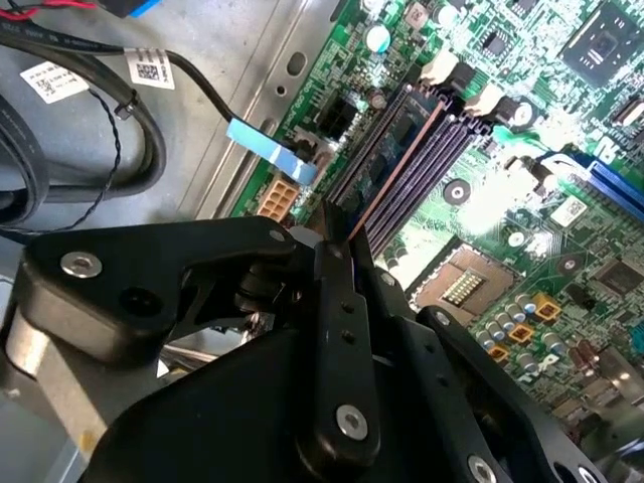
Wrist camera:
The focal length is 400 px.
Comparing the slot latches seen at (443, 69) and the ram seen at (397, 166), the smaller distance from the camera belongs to the slot latches.
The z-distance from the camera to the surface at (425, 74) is 13 cm.
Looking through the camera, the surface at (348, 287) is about 10 cm away.
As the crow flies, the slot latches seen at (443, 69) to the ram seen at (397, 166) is 4 cm.
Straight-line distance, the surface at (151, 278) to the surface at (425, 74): 11 cm.
